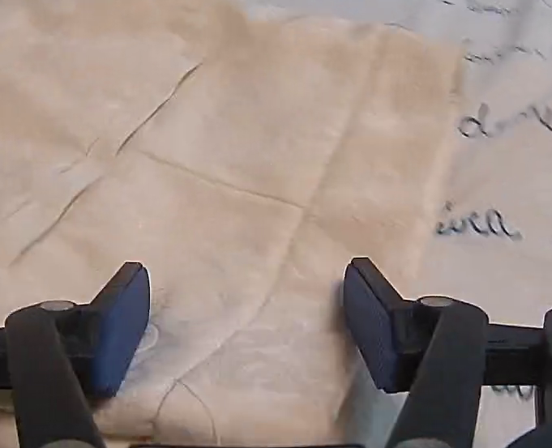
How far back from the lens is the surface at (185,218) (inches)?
About 7.5 inches.
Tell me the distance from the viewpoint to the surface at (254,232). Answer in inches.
About 7.4 inches.
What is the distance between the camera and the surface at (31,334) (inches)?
About 3.4 inches.
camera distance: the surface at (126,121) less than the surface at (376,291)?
No.
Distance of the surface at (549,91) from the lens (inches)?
About 10.9 inches.
